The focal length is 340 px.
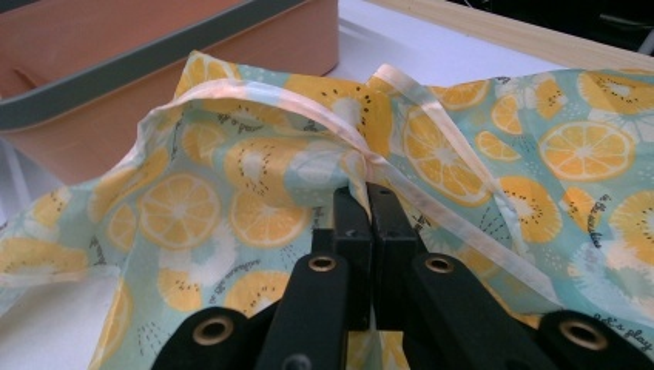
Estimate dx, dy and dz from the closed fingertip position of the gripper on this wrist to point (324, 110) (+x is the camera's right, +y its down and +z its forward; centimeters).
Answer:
(-0.9, -3.4, 1.1)

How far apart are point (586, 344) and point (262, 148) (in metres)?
0.12

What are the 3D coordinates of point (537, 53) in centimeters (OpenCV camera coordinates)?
(21.1, -13.2, 33.2)

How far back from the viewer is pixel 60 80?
0.18m

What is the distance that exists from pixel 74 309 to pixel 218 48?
180mm

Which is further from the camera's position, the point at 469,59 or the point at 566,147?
the point at 469,59

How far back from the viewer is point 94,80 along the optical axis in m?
0.18

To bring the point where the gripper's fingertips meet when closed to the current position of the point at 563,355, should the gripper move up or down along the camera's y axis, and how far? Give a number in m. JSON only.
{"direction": "down", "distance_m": 0.020}

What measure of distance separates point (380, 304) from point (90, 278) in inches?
7.85

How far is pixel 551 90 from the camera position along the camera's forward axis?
0.22 metres

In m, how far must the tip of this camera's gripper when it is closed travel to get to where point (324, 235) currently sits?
0.03

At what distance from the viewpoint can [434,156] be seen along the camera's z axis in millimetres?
189

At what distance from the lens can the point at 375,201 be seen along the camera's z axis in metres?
0.10

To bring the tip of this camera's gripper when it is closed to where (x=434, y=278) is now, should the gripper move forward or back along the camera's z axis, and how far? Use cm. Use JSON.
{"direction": "back", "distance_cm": 4.8}

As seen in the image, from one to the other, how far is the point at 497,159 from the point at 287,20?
6.91 inches

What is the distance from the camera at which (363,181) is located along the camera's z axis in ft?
0.37

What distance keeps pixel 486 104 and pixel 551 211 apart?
8.7 centimetres

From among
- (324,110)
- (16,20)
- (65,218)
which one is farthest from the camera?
(16,20)

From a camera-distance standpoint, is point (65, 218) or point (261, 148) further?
point (65, 218)

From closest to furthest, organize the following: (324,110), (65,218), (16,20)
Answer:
1. (324,110)
2. (65,218)
3. (16,20)

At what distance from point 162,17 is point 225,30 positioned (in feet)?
0.69

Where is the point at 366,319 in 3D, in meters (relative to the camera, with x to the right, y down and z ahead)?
(0.009, 0.032, 0.080)

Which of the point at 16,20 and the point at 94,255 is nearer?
the point at 94,255

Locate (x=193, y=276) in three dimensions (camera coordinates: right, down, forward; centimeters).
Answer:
(-7.4, 5.1, 18.6)

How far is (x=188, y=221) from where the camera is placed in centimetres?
18.6

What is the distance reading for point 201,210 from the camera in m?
0.18

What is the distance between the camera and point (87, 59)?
1.114 ft
